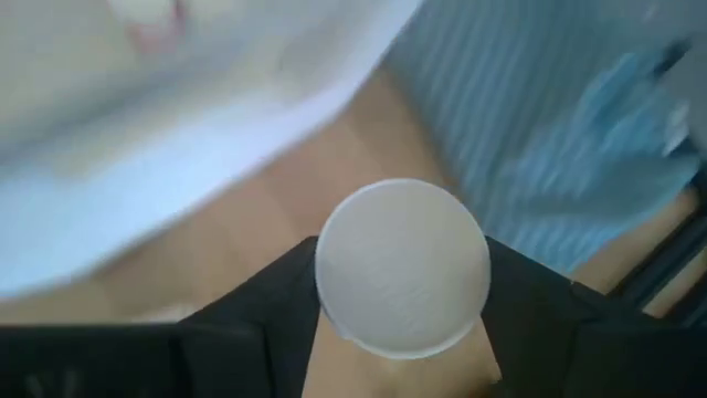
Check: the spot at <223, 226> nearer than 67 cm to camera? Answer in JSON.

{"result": true}

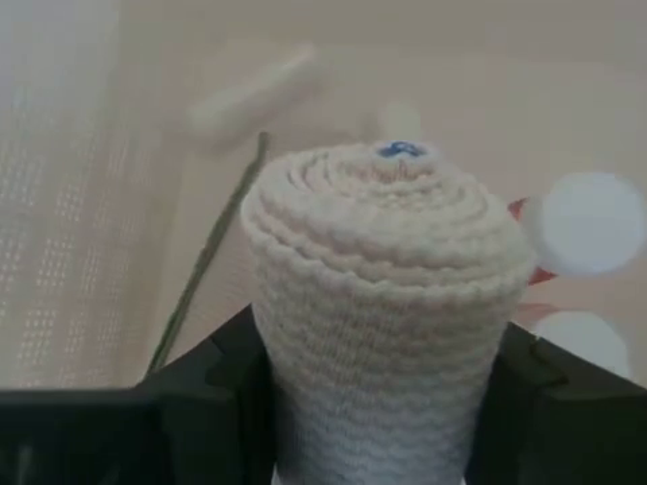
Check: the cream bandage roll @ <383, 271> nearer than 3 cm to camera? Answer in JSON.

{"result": false}

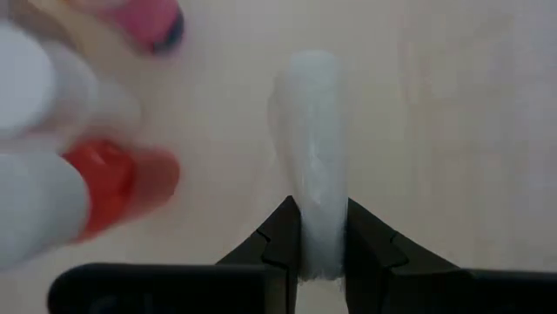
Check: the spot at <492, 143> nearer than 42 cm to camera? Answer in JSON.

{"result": true}

